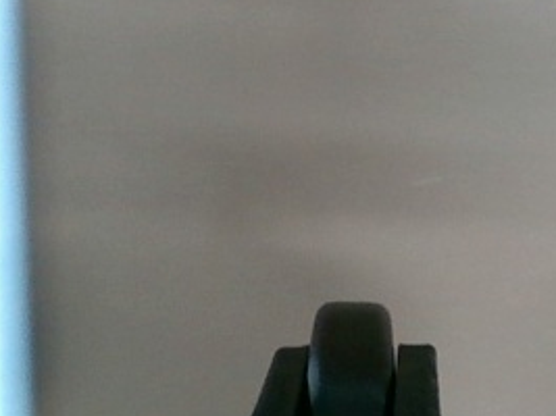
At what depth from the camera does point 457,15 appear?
10.72 inches

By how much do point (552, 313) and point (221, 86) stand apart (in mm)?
154

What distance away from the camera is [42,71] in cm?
30.9

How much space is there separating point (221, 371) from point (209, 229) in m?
0.062

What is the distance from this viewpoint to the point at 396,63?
0.929 ft

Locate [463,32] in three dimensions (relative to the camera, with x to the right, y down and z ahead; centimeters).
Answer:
(6.5, -6.2, 27.4)

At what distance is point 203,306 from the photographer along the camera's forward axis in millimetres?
336

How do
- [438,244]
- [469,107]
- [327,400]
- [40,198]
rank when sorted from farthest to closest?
[40,198] → [438,244] → [469,107] → [327,400]

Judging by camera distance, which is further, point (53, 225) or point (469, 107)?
point (53, 225)

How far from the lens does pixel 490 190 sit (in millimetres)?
295

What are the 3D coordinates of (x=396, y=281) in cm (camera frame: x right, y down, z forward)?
(4.7, 2.8, 31.6)

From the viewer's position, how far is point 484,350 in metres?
0.321

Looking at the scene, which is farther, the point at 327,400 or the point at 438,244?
the point at 438,244

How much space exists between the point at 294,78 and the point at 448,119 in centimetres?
5.8

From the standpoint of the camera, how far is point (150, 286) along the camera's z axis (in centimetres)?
33.6

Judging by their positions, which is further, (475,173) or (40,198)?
(40,198)

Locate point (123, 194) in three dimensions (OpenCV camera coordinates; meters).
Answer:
(-0.057, -0.006, 0.323)

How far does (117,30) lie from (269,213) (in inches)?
3.45

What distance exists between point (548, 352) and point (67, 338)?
193 mm

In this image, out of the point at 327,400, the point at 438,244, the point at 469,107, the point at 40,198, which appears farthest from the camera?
the point at 40,198

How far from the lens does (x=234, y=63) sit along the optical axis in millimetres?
294

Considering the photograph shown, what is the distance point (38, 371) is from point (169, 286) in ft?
0.231

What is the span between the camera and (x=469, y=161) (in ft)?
0.958
